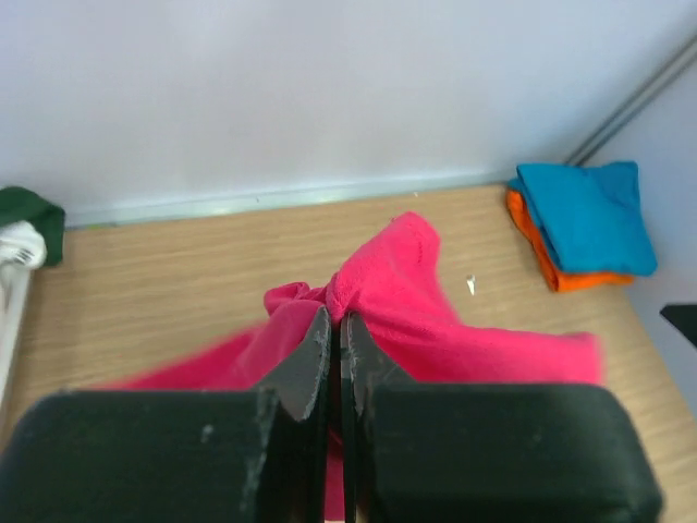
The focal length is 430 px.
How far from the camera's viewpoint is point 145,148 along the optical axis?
0.544 metres

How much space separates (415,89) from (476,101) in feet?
0.382

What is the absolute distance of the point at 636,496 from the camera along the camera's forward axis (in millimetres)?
29

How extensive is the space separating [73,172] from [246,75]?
0.861ft

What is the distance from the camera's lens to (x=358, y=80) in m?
0.541

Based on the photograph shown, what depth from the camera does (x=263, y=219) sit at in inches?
26.48

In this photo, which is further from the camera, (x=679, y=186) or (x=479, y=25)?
(x=679, y=186)

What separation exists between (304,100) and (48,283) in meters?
0.413

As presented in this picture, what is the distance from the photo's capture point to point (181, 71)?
46.1 cm

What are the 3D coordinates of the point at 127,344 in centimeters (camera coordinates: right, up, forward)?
(-28.5, -10.4, 54.7)

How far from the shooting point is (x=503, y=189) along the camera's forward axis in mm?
818

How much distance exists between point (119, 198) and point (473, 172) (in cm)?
61.6

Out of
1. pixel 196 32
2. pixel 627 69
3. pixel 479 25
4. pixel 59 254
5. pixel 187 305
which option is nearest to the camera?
pixel 196 32

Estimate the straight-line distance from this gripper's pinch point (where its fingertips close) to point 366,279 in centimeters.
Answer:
1.6

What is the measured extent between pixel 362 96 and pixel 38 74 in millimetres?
359

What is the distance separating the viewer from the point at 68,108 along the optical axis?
0.461m

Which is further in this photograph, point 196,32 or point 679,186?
point 679,186

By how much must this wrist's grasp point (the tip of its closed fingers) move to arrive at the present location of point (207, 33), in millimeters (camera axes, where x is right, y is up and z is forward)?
(-141, 253, 282)

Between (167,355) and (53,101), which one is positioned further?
(167,355)

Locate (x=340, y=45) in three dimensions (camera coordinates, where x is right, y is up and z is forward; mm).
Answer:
(-11, 251, 488)

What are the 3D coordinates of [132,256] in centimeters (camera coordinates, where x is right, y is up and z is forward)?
(-30.6, 1.0, 59.9)

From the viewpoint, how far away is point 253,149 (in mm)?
601

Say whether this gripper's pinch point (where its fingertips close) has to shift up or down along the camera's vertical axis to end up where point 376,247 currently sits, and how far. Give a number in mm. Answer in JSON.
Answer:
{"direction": "up", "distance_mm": 25}

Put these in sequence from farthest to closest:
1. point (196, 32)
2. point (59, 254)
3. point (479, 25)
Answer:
point (479, 25) > point (59, 254) > point (196, 32)

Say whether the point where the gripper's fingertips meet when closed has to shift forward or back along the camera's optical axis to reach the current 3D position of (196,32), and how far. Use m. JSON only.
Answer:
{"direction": "forward", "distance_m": 0.277}

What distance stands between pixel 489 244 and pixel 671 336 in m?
0.339

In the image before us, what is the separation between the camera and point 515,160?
834 millimetres
